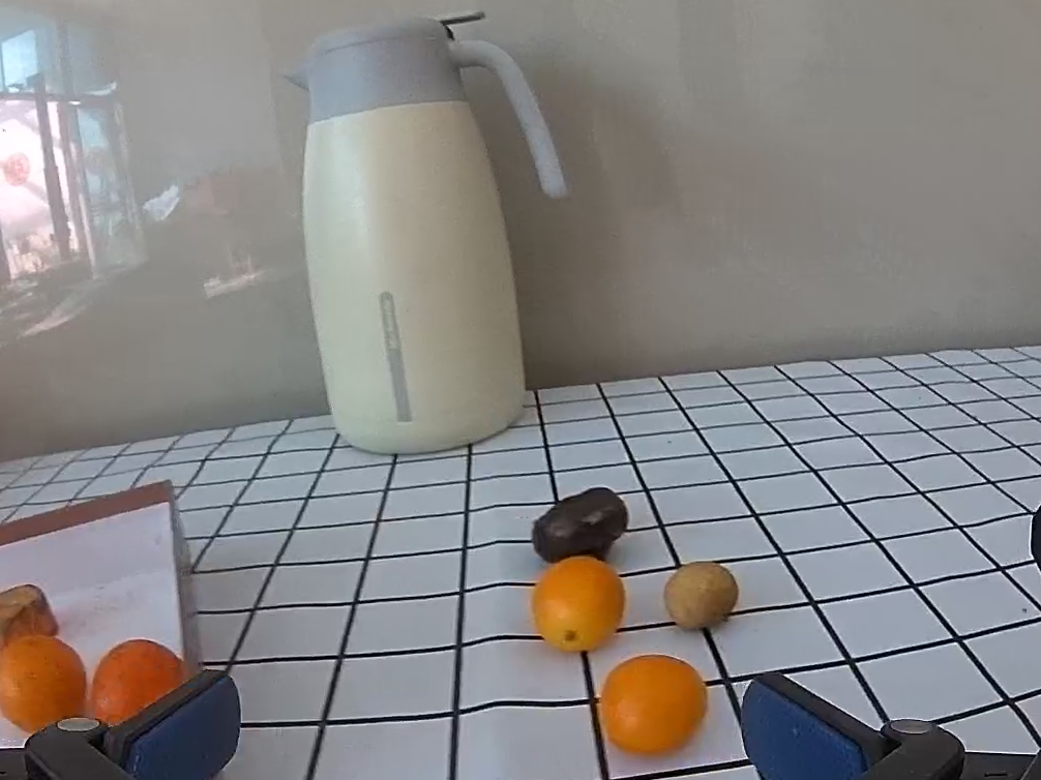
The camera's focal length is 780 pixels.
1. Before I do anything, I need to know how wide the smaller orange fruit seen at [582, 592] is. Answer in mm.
33 mm.
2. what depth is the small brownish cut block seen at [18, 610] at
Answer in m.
0.294 m.
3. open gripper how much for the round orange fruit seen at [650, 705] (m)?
0.032 m.
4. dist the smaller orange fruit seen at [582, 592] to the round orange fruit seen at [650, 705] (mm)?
59 mm.
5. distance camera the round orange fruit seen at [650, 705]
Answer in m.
0.214 m.
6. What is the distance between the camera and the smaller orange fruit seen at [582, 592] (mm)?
264 mm.
